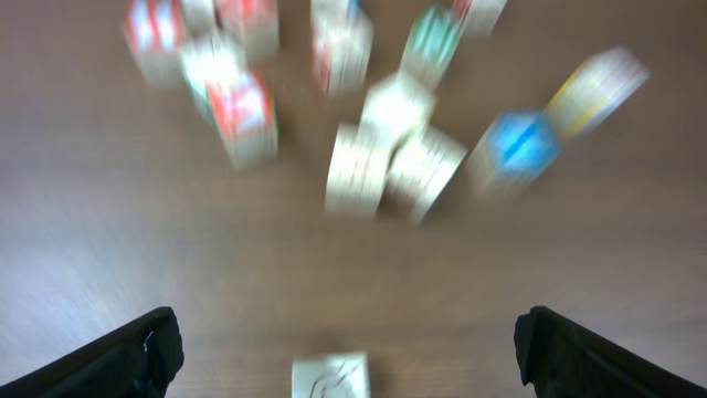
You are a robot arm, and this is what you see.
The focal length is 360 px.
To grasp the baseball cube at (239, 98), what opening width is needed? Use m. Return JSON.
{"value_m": 0.032}
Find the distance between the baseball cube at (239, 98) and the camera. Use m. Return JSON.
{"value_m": 0.199}
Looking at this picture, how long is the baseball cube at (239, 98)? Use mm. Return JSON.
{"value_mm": 47}
